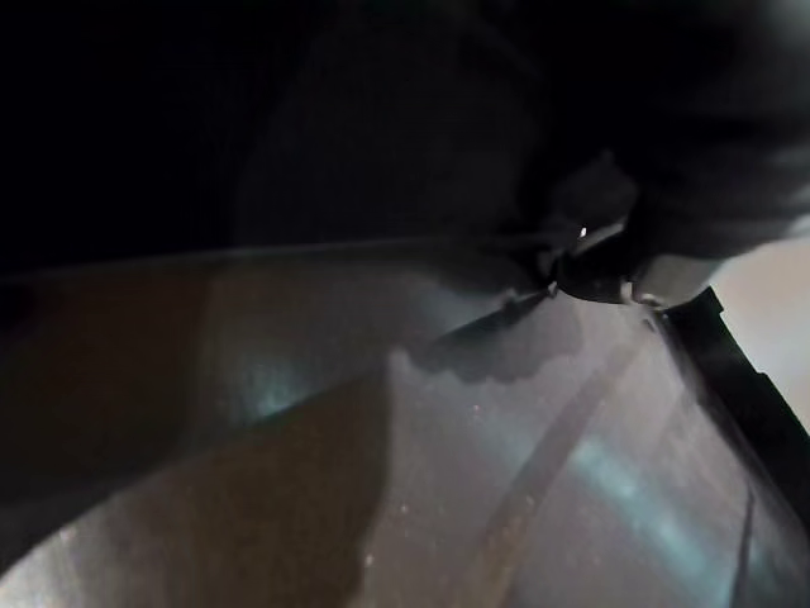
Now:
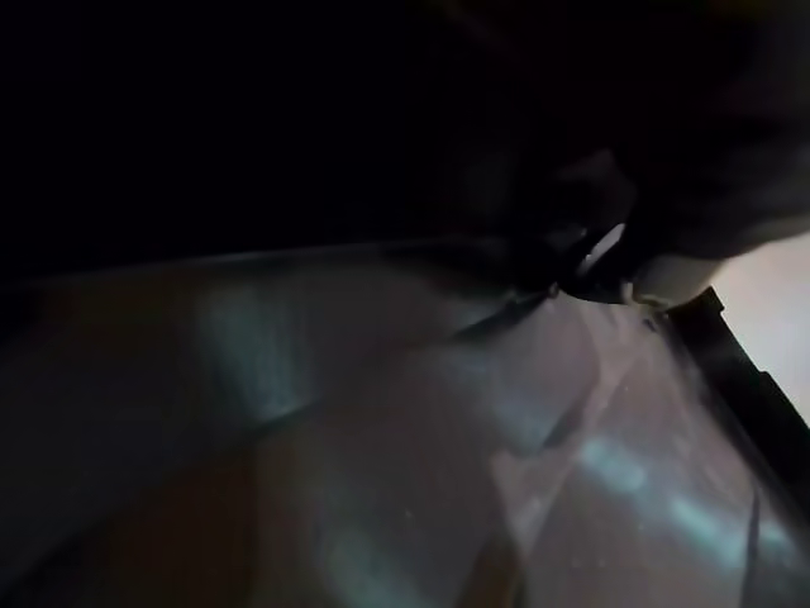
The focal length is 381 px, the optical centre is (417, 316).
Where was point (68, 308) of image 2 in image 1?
on the gripper
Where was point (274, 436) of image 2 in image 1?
on the gripper
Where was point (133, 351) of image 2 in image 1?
on the gripper
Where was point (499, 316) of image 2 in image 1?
on the gripper
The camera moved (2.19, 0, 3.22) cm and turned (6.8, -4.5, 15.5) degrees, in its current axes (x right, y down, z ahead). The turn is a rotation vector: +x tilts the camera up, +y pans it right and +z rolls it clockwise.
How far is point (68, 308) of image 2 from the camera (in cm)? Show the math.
Match in image 1: it moves with the camera, so can't triangulate
Depth by eye ~ 4.5 cm
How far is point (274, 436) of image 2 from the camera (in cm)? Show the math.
Match in image 1: it moves with the camera, so can't triangulate
Depth by eye ~ 6.1 cm
